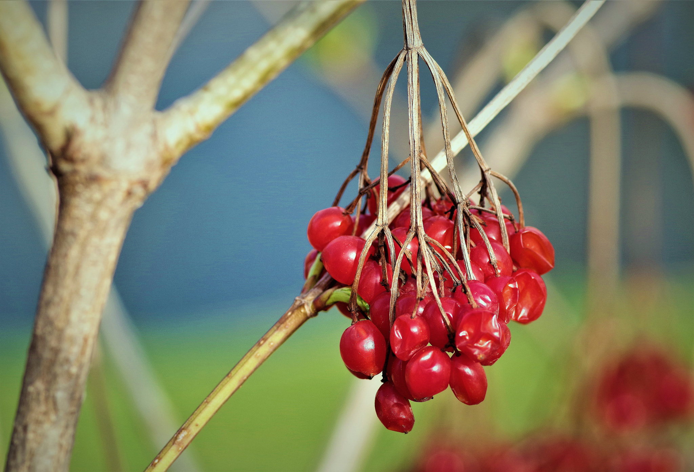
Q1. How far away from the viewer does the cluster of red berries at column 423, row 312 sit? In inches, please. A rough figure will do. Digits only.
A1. 4

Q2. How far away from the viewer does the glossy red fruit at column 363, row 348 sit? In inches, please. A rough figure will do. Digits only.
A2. 5

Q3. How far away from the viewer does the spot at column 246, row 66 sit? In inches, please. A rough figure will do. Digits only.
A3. 5

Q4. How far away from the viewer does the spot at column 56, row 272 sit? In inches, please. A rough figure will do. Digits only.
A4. 5

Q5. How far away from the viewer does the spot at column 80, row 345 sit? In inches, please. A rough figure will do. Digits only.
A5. 5

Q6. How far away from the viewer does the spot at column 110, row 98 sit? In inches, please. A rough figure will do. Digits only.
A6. 5

